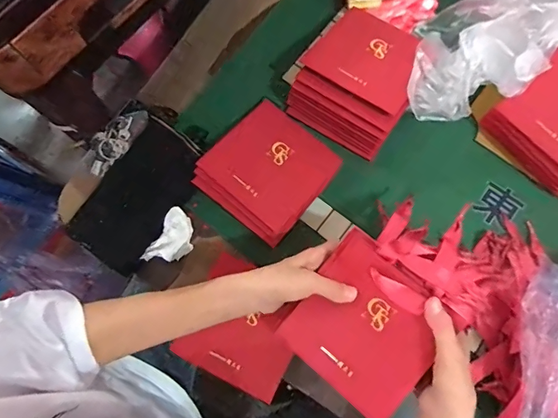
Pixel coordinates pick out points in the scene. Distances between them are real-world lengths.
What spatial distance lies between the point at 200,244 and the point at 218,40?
12.46 inches

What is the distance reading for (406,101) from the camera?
50.2 centimetres

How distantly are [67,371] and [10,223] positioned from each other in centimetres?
51.6

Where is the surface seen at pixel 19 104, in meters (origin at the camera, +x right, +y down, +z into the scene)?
(-0.644, -0.260, 1.030)

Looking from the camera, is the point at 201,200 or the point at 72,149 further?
the point at 72,149

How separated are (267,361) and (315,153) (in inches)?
10.87

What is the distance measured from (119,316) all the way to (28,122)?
0.885m

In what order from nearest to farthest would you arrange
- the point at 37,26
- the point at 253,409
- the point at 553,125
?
1. the point at 37,26
2. the point at 553,125
3. the point at 253,409

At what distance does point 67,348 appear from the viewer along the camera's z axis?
15.70 inches

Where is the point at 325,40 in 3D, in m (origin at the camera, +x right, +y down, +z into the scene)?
(0.061, -0.221, 0.544)

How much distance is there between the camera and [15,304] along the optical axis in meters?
0.397

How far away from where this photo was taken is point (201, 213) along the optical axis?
0.555 meters

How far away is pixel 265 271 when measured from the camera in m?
0.438

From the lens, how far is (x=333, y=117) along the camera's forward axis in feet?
1.847

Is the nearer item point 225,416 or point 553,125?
point 553,125

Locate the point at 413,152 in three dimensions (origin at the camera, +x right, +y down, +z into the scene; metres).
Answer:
(0.216, -0.090, 0.666)

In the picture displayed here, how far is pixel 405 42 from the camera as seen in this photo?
0.553 m

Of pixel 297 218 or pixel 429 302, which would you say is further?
pixel 297 218

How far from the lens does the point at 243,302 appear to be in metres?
0.435

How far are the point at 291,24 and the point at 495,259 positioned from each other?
0.437 metres

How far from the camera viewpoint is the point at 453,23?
57.5 cm

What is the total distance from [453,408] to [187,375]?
394 millimetres

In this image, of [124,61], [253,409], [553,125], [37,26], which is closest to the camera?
[37,26]
